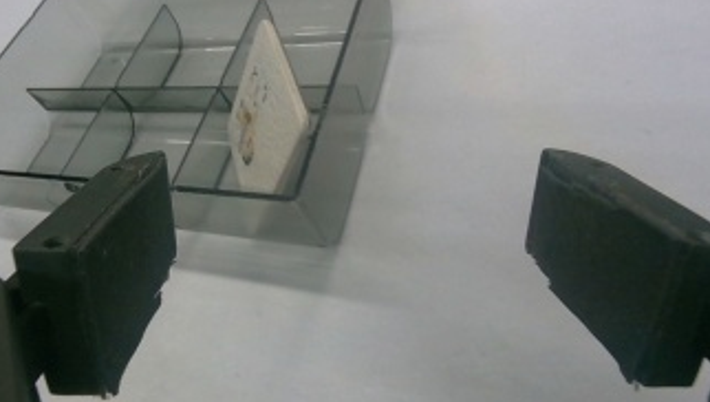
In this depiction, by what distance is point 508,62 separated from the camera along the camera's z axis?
0.674 feet

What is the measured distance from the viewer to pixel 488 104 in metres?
0.196

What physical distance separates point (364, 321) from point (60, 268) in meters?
0.112

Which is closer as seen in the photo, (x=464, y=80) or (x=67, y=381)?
(x=67, y=381)

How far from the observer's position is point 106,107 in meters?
0.215

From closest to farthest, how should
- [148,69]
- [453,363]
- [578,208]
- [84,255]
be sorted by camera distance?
[84,255]
[578,208]
[453,363]
[148,69]

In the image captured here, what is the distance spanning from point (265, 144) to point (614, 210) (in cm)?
11.4

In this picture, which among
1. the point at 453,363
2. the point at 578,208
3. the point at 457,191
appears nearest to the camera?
the point at 578,208

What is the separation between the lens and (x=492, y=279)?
16.0 centimetres

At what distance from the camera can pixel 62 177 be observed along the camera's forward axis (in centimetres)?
16.3

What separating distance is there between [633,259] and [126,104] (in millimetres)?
215

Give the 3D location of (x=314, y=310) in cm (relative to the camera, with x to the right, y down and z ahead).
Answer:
(-1.4, 3.8, 16.7)

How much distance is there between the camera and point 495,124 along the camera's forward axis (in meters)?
0.190

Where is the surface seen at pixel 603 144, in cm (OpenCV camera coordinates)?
(8.8, -2.0, 17.7)

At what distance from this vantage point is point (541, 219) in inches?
3.85

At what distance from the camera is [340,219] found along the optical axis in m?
0.176

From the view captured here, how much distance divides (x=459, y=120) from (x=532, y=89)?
0.031 m

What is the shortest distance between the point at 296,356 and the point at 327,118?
79 mm

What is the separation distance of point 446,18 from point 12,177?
0.648 ft

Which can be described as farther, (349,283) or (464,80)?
(464,80)

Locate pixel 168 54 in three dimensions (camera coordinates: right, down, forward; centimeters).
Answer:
(-10.0, -7.9, 24.8)

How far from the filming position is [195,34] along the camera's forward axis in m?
0.256

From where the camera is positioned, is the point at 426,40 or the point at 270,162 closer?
the point at 270,162
